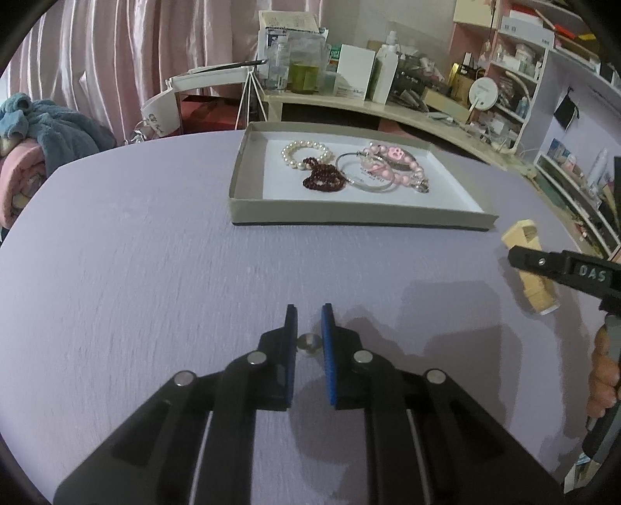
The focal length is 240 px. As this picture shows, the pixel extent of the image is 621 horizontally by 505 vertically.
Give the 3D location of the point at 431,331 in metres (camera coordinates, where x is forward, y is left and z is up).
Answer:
(0.148, -0.087, -0.055)

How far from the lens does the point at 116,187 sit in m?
0.216

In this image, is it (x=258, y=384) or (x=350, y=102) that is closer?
(x=258, y=384)

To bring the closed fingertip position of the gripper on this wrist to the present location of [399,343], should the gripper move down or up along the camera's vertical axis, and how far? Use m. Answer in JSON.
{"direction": "down", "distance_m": 0.024}

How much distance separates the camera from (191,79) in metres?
0.417

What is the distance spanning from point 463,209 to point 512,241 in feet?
0.398

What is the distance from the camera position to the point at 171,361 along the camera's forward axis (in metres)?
0.115

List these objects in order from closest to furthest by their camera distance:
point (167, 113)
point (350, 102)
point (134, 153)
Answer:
point (134, 153) < point (167, 113) < point (350, 102)

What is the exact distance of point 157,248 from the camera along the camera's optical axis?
0.549 feet

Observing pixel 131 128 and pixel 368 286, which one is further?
pixel 131 128

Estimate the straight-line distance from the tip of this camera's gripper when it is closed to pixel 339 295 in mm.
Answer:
38

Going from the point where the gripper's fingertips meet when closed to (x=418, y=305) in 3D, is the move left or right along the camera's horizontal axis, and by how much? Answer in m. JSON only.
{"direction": "right", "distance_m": 0.081}

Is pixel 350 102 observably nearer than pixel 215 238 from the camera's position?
No

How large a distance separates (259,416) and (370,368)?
78mm

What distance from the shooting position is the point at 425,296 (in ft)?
0.551

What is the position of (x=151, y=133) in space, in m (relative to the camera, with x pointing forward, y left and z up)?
(0.646, 0.577, 0.437)

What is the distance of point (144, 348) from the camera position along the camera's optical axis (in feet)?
0.380

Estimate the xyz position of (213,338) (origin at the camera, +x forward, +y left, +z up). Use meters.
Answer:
(0.130, 0.058, -0.051)

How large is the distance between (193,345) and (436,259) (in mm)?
205

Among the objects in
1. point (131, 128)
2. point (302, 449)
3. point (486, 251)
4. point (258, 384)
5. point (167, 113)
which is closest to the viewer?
point (258, 384)

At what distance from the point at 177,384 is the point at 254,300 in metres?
0.096

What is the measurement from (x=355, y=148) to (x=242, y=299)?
0.275 meters

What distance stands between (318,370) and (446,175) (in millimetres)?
333

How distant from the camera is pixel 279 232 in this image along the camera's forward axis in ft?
0.634

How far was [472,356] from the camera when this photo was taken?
0.135 meters

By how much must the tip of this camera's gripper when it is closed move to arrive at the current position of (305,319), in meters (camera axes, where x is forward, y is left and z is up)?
(0.016, 0.002, -0.006)

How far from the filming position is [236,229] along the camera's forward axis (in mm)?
191
